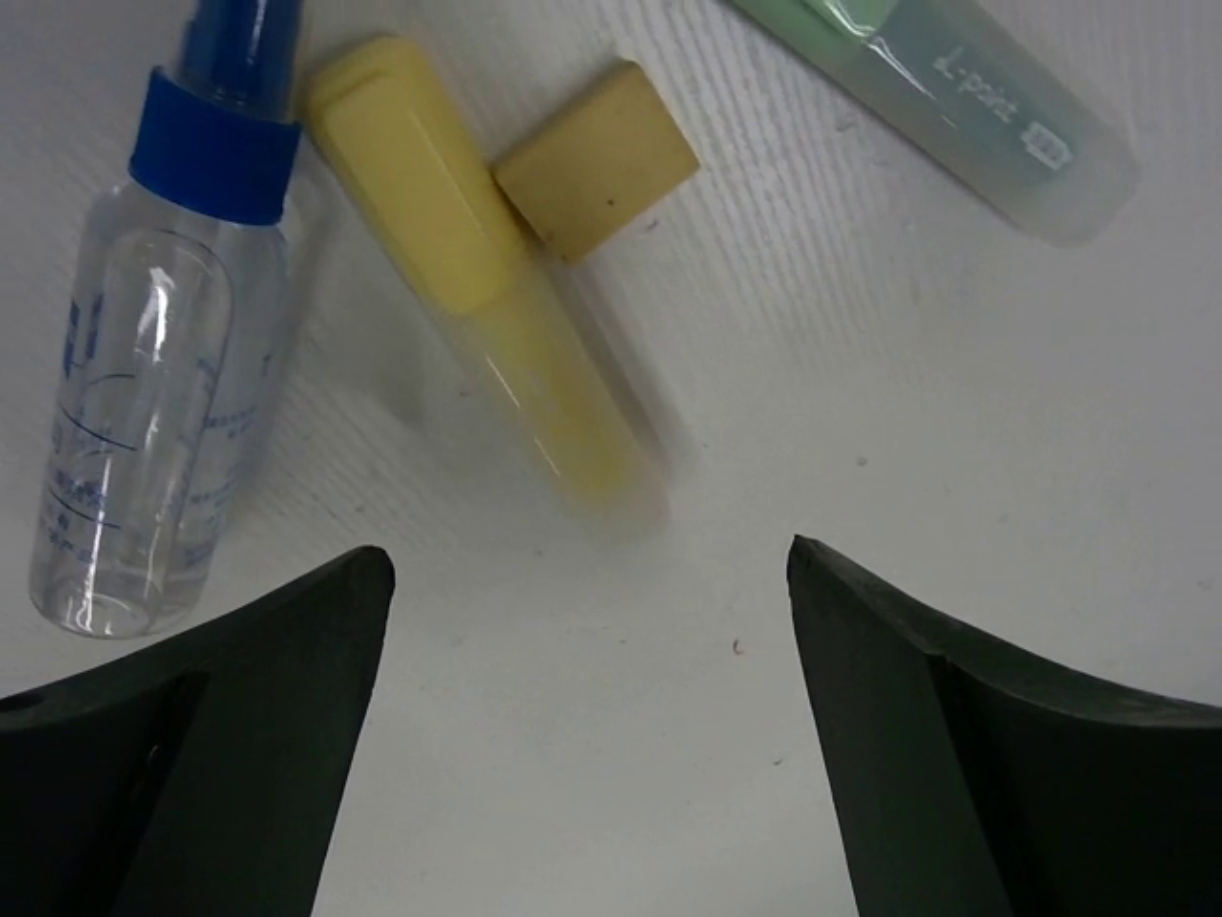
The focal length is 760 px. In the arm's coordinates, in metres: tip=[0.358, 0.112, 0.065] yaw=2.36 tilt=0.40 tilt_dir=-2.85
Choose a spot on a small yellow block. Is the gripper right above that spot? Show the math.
Small yellow block: at (613, 153)
Going straight down, the gripper lands at: (565, 483)
Gap right in the image ≈ 0.012 m
Gap up in the image ≈ 0.072 m
Image right, in the arm's axes = (cos(yaw), sin(yaw)) = (cos(2.36), sin(2.36)) = (-0.710, 0.704)
Image up, in the arm's axes = (-sin(yaw), cos(yaw)) = (-0.704, -0.710)
Move = gap right × image right + gap up × image up = 0.012 × (-0.710, 0.704) + 0.072 × (-0.704, -0.710) = (-0.059, -0.043) m
Target = tip + move = (0.358, 0.112) + (-0.059, -0.043) = (0.299, 0.069) m
Length of the move = √((-0.059)² + (-0.043)²) = 0.073 m
Lined up (within 0.02 m)? 0.073 ≥ 0.02, so no
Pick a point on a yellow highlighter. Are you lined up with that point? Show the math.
Yellow highlighter: at (388, 128)
Going straight down, the gripper lands at: (565, 483)
Gap right in the image ≈ -0.027 m
Gap up in the image ≈ 0.078 m
Image right, in the arm's axes = (cos(yaw), sin(yaw)) = (cos(2.36), sin(2.36)) = (-0.710, 0.704)
Image up, in the arm's axes = (-sin(yaw), cos(yaw)) = (-0.704, -0.710)
Move = gap right × image right + gap up × image up = -0.027 × (-0.710, 0.704) + 0.078 × (-0.704, -0.710) = (-0.036, -0.074) m
Target = tip + move = (0.358, 0.112) + (-0.036, -0.074) = (0.322, 0.038) m
Length of the move = √((-0.036)² + (-0.074)²) = 0.082 m
Lined up (within 0.02 m)? 0.082 ≥ 0.02, so no
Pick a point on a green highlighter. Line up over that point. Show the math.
Green highlighter: at (930, 65)
Going straight down, the gripper lands at: (565, 483)
Gap right in the image ≈ 0.072 m
Gap up in the image ≈ 0.085 m
Image right, in the arm's axes = (cos(yaw), sin(yaw)) = (cos(2.36), sin(2.36)) = (-0.710, 0.704)
Image up, in the arm's axes = (-sin(yaw), cos(yaw)) = (-0.704, -0.710)
Move = gap right × image right + gap up × image up = 0.072 × (-0.710, 0.704) + 0.085 × (-0.704, -0.710) = (-0.111, -0.010) m
Target = tip + move = (0.358, 0.112) + (-0.111, -0.010) = (0.247, 0.102) m
Length of the move = √((-0.111)² + (-0.010)²) = 0.111 m
Lined up to begin with (within 0.02 m)? 0.111 ≥ 0.02, so no
